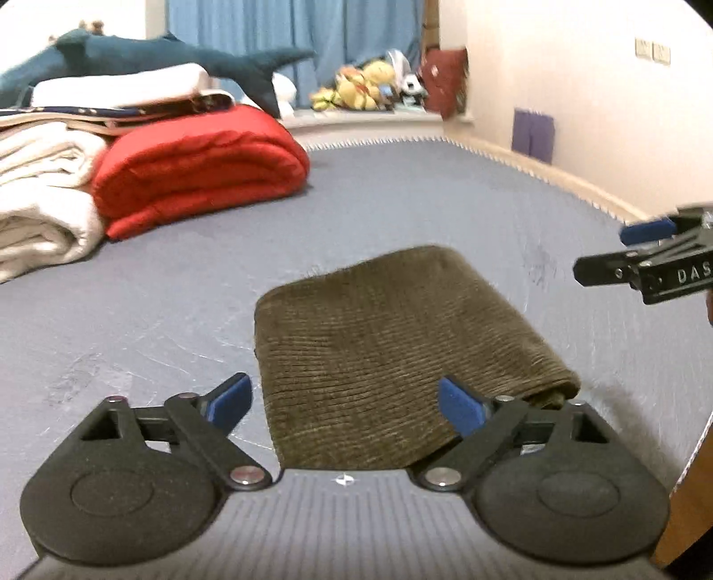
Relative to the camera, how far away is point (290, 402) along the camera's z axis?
0.26 meters

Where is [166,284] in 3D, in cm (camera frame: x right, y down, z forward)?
(-32.7, -2.8, 53.5)

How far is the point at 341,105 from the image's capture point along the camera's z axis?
56.06 inches

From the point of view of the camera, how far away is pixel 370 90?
1.36m

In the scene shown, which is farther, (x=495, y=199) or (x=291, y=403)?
(x=495, y=199)

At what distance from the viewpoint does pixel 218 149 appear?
674 millimetres

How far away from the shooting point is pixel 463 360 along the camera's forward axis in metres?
0.31

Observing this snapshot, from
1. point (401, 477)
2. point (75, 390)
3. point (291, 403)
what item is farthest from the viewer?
point (75, 390)

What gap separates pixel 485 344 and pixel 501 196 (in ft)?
2.21

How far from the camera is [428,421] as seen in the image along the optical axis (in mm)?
245

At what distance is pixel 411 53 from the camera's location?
1.68 m

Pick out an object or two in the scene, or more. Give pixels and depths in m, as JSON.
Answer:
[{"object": "plush shark", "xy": [133, 58], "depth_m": 0.601}, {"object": "wall", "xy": [579, 89], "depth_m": 0.954}, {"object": "brown corduroy pants", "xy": [392, 339], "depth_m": 0.333}, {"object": "rolled red blanket", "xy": [200, 169], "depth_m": 0.699}, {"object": "grey mattress", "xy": [178, 276], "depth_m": 0.555}]

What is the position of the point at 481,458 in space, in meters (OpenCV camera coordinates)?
(0.031, 0.037, 0.066)

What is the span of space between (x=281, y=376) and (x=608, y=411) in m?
0.37

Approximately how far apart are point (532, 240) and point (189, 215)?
0.83m

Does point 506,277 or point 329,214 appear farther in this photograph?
point 329,214

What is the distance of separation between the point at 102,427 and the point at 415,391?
0.25 meters

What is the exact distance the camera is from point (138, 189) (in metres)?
0.66
